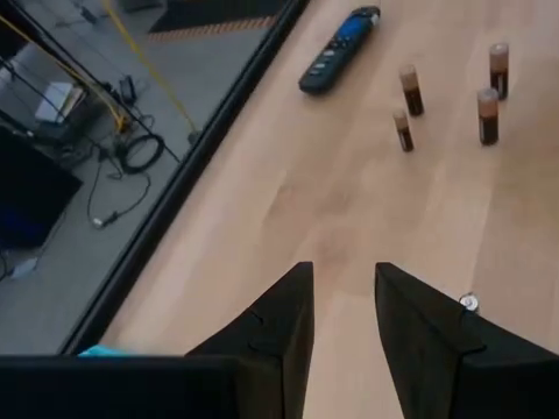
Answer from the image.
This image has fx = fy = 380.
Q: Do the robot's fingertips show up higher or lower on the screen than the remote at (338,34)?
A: lower
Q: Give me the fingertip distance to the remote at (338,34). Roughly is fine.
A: about 40 centimeters
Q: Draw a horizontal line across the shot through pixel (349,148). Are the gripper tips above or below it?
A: below
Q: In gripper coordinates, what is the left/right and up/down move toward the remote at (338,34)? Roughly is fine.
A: right: 1 centimeter, up: 10 centimeters
